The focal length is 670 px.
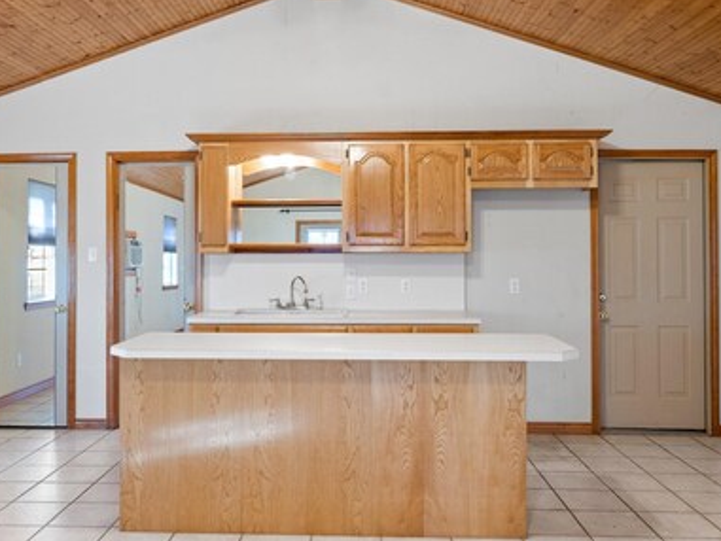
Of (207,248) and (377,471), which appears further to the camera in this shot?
(207,248)

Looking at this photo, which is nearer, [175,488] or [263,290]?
[175,488]

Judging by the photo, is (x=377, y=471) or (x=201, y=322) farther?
(x=201, y=322)

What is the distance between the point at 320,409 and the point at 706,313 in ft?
10.7

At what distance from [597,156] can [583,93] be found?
0.58m

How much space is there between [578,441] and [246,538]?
104 inches

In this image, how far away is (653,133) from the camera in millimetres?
4897

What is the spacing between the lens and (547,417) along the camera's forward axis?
505cm

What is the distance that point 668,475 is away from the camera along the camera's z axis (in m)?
4.13

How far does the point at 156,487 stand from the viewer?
323 cm

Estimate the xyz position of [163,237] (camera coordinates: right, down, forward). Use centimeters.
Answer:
(-181, -31, 605)

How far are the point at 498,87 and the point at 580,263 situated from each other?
4.72 feet

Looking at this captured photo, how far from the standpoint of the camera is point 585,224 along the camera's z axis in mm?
4951

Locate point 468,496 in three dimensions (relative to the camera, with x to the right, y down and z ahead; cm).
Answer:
(50, 104, 319)

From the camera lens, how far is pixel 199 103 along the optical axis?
4.98 meters

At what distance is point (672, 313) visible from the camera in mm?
5027

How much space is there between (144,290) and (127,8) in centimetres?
236

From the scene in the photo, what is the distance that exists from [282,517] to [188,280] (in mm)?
2440

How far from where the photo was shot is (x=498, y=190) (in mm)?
4912

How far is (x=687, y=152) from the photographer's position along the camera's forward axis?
4895 millimetres

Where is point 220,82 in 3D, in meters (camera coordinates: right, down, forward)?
(-1.07, -1.44, 4.97)
